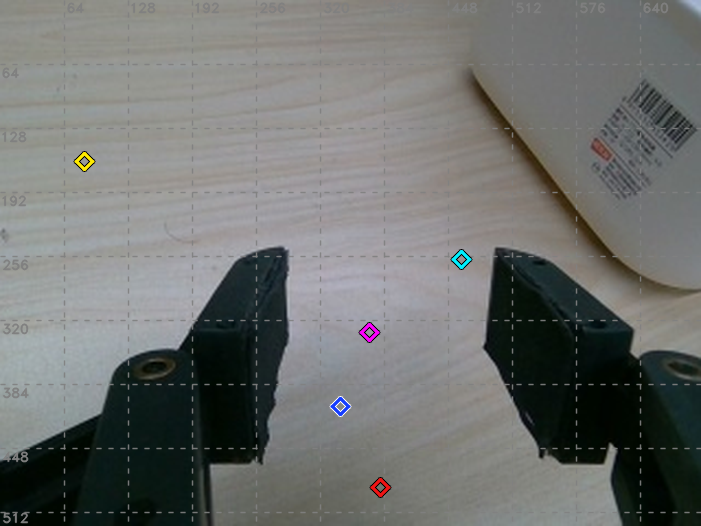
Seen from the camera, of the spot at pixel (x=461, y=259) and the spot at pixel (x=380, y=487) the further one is the spot at pixel (x=461, y=259).
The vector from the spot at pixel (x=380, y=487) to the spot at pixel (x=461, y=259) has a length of 0.09 m.
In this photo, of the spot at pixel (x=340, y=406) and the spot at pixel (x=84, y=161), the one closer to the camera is the spot at pixel (x=340, y=406).
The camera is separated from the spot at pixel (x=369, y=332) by 0.16 m.
